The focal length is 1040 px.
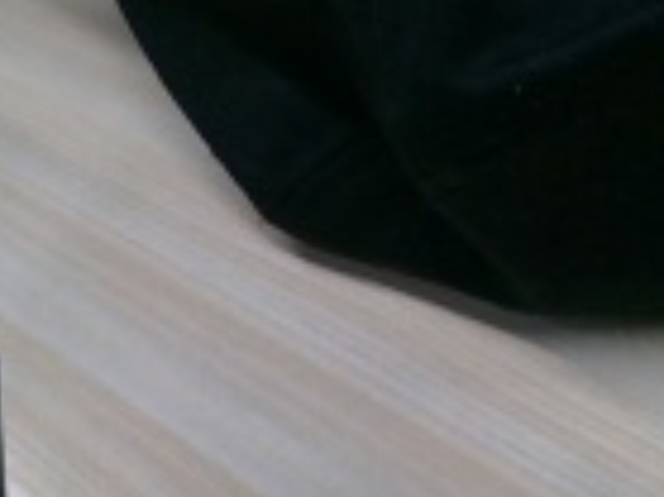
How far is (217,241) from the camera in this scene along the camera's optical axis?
21.7 cm

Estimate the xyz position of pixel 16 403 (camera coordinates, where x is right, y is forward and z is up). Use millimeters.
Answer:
(-58, 185, -28)

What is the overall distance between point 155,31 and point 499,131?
0.08m

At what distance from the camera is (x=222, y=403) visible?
182mm

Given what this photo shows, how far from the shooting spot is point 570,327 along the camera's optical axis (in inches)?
7.54

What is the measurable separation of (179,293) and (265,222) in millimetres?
27

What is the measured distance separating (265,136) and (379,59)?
4.5 cm

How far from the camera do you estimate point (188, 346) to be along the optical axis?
0.19m

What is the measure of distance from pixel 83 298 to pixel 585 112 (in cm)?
10.5

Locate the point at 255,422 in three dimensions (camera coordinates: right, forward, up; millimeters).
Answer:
(-13, 178, -30)

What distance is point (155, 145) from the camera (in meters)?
0.24

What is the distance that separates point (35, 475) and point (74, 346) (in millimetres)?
31

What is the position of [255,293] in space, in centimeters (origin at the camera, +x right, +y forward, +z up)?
(-1.5, 20.3, -0.9)

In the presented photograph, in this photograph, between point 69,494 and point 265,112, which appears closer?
point 69,494

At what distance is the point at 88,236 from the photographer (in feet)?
0.72

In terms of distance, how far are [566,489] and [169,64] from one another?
0.359 feet

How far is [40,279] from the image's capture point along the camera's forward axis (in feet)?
0.69

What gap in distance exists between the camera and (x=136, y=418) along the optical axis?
0.593ft

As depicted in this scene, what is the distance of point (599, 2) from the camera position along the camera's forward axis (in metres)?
0.15
